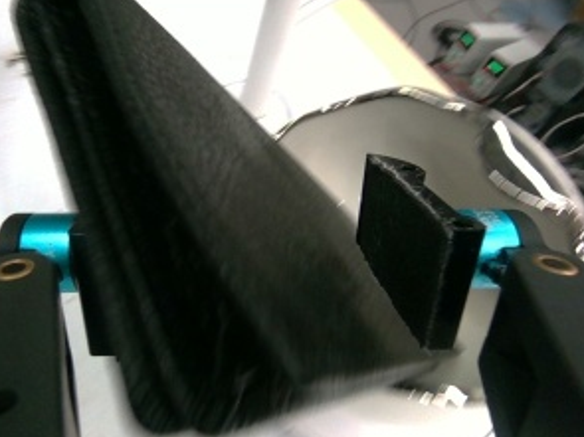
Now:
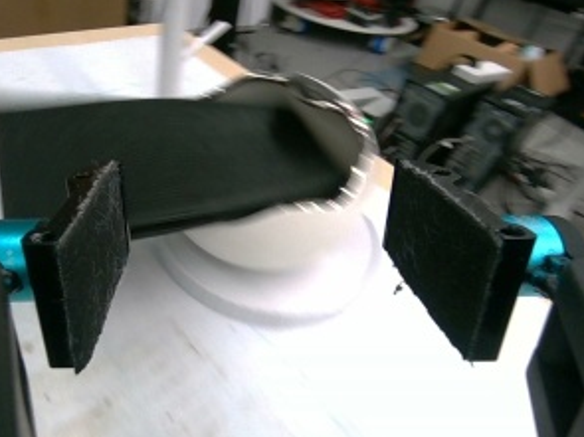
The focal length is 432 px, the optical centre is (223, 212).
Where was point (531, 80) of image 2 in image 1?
out of view
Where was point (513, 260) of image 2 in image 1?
on the gripper
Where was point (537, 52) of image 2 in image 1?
out of view
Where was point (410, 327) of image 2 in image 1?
out of view
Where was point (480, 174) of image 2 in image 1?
out of view
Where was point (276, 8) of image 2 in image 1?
out of view
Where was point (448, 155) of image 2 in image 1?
out of view
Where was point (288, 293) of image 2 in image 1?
[377, 426]
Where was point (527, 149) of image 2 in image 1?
out of view
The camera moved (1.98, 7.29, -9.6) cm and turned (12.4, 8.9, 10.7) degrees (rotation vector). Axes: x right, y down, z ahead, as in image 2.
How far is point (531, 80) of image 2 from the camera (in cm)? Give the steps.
Same point in image 1: out of view, so can't triangulate
Estimated depth ≈ 198.3 cm
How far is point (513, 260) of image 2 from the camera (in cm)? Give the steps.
Same point in image 1: it moves with the camera, so can't triangulate
Estimated depth ≈ 7.4 cm
